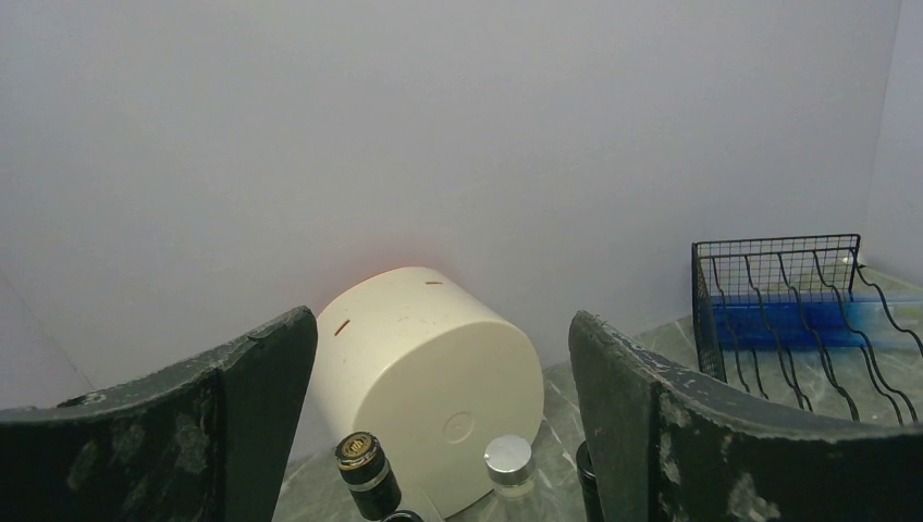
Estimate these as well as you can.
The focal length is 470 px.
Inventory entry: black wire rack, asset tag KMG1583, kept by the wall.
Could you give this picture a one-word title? Countertop
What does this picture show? Two dark, worn gripper fingers reach toward a cream round container tipped on its side, with bottle tops in front of it and a black wire rack off to the right, all against a plain pale wall.
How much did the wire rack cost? The photo doesn't show what the rack cost, so I can't tell.
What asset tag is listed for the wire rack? It's KMG1583.
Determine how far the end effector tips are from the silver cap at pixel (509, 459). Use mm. 202
